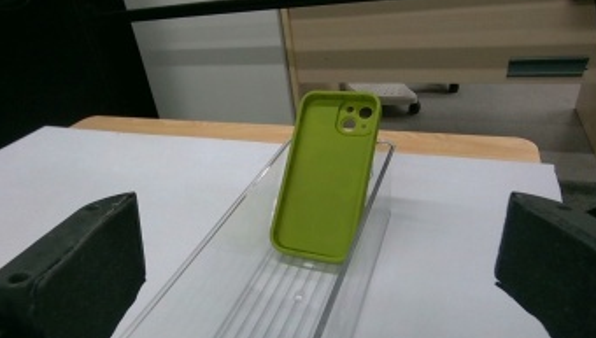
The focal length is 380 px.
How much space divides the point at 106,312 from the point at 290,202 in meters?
0.266

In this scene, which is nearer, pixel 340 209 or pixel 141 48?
pixel 340 209

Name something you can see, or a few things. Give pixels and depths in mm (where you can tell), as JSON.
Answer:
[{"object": "clear plastic tray", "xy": [265, 321]}, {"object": "green phone case", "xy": [323, 176], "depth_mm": 338}]

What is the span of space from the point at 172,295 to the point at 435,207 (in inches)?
9.91

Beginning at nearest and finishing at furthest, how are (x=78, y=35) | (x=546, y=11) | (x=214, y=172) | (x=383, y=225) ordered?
(x=383, y=225), (x=214, y=172), (x=546, y=11), (x=78, y=35)

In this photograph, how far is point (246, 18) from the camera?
1539 mm

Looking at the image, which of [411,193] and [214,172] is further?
[214,172]

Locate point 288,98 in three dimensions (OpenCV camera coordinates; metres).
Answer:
(-0.043, -0.306, 1.681)

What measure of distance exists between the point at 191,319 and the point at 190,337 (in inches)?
0.46

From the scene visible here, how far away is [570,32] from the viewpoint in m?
1.193

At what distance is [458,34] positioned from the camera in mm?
1311

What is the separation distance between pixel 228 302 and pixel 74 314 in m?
0.233

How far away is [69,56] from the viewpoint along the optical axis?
1.468 m

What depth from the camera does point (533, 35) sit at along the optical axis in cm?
123.4

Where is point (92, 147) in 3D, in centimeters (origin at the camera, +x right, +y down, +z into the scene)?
(-32.8, -3.3, 59.4)

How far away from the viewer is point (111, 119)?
750 millimetres

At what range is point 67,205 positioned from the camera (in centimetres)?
45.1

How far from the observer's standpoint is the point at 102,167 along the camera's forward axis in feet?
1.736
